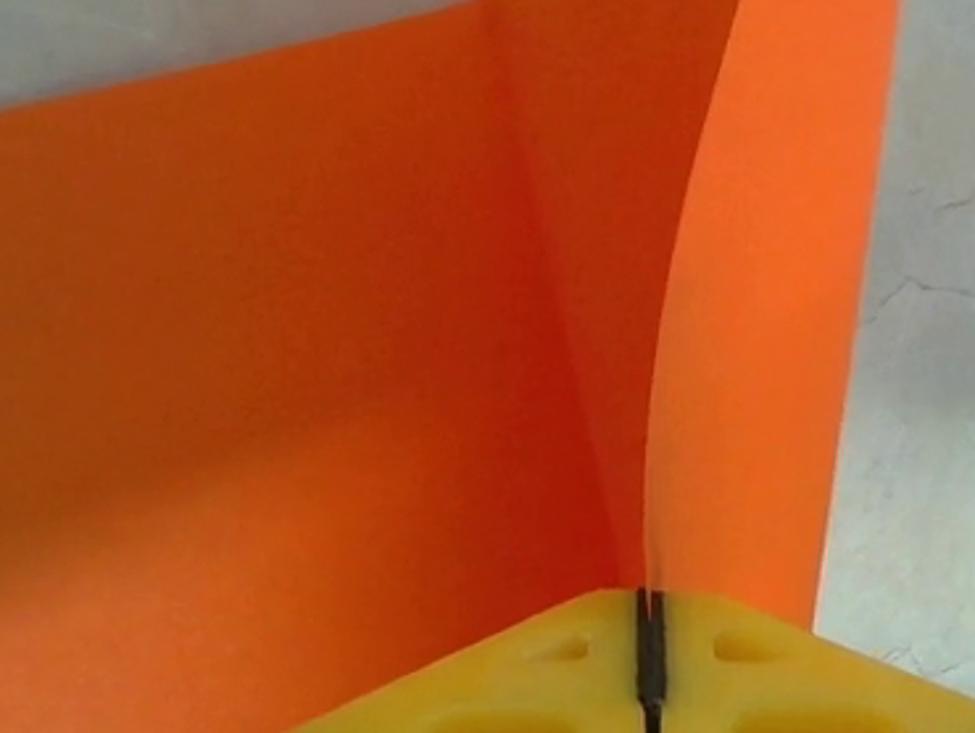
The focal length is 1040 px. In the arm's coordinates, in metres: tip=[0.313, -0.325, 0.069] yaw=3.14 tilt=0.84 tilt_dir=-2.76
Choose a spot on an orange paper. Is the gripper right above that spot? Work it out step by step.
Orange paper: at (246, 383)
Going straight down, the gripper lands at: (366, 502)
Gap right in the image ≈ -0.013 m
Gap up in the image ≈ 0.018 m
Image right, in the arm's axes = (cos(yaw), sin(yaw)) = (cos(3.14), sin(3.14)) = (-1.000, 0.002)
Image up, in the arm's axes = (-sin(yaw), cos(yaw)) = (-0.002, -1.000)
Move = gap right × image right + gap up × image up = -0.013 × (-1.000, 0.002) + 0.018 × (-0.002, -1.000) = (0.013, -0.018) m
New position = tip + move = (0.313, -0.325) + (0.013, -0.018) = (0.326, -0.343) m
Length of the move = √(0.013² + (-0.018)²) = 0.022 m
Lined up (within 0.02 m)? 0.022 ≥ 0.02, so no
